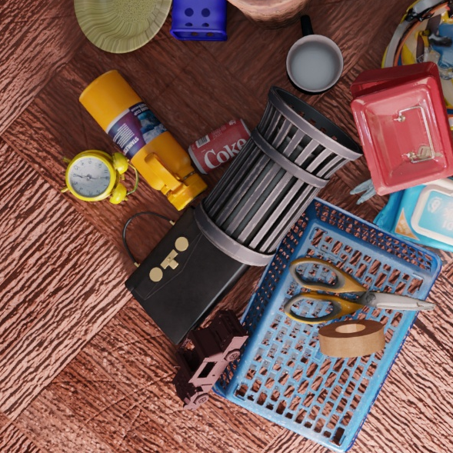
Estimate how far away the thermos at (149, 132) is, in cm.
108.8
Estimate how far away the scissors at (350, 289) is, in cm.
104.2
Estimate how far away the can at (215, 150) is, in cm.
110.7
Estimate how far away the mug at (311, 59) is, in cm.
107.6
